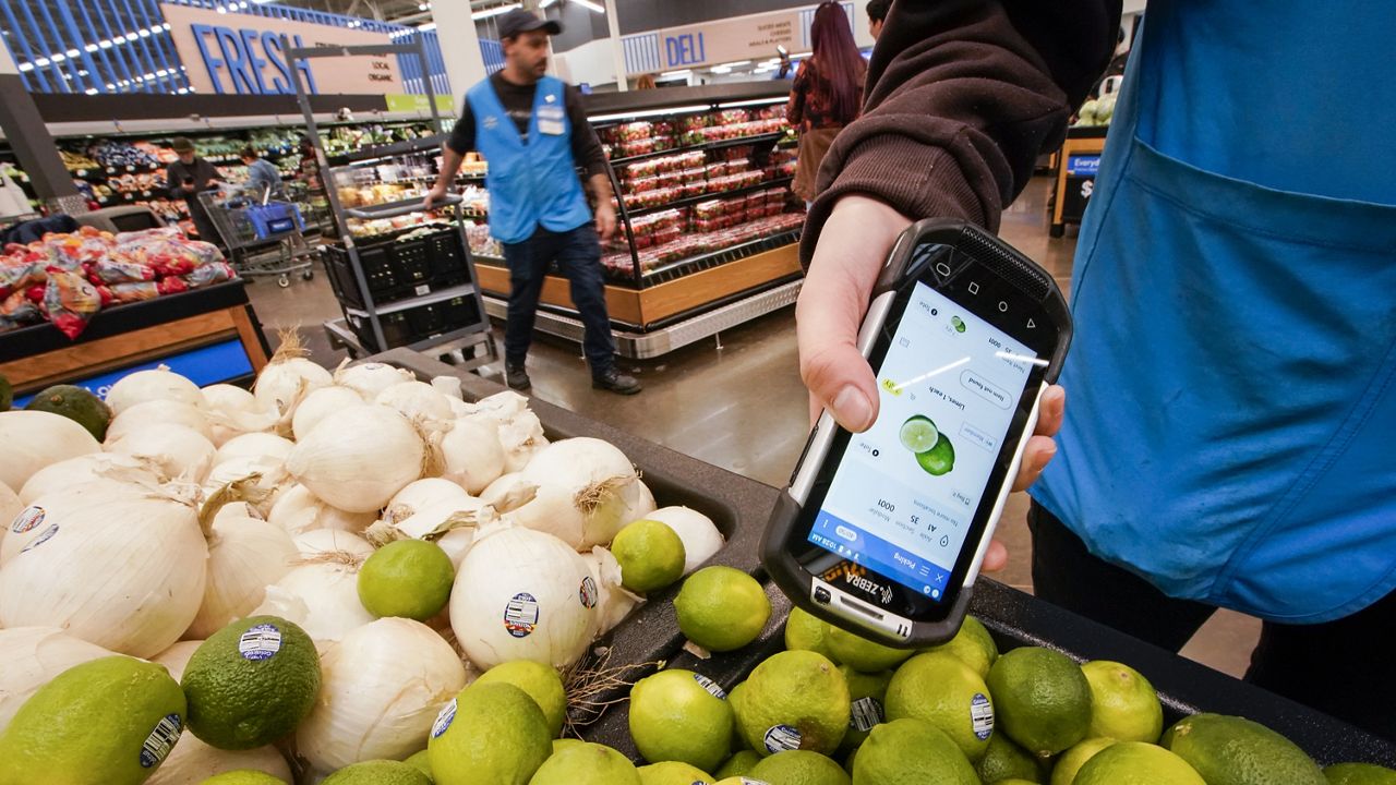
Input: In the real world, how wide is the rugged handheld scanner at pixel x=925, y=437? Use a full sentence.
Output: Edge to edge, the rugged handheld scanner at pixel x=925, y=437 spans 8.1 centimeters.
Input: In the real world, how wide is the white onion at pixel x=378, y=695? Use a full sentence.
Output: Edge to edge, the white onion at pixel x=378, y=695 spans 7.8 centimeters.
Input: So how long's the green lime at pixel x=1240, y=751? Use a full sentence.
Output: At full length, the green lime at pixel x=1240, y=751 measures close to 5.8 centimeters.
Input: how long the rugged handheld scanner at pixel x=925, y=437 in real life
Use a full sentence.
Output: At full length, the rugged handheld scanner at pixel x=925, y=437 measures close to 17.0 centimeters.
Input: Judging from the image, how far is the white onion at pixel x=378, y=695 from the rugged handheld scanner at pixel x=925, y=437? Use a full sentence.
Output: Taking depth into account, the white onion at pixel x=378, y=695 and the rugged handheld scanner at pixel x=925, y=437 are 25.4 centimeters apart.
